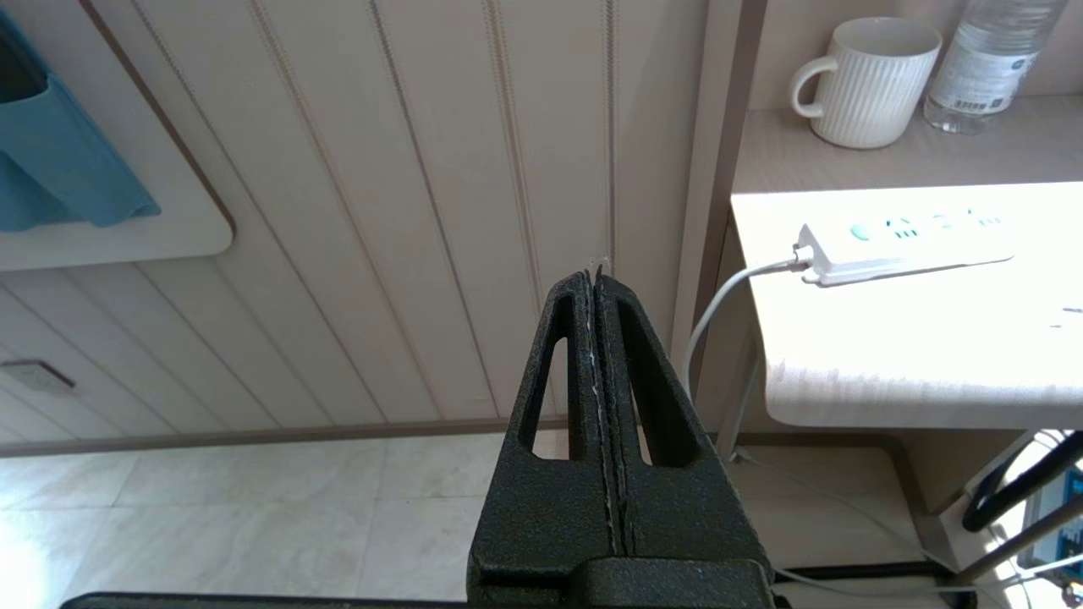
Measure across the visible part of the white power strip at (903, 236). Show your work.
Actual size ≈ 4.6 cm
Opposite edges: (900, 214), (909, 272)
Size in the image = sqrt((909 - 900)^2 + (272 - 214)^2) = 59 px
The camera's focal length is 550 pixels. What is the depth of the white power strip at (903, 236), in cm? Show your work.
Depth = focal length * actual size / size in the image = 550 * 4.6 / 59 = 42.9 cm
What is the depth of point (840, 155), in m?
0.526
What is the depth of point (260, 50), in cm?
59.5
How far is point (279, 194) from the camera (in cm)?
73.8
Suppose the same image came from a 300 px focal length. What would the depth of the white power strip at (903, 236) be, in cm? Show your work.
Depth = focal length * actual size / size in the image = 300 * 4.6 / 59 = 23.4 cm
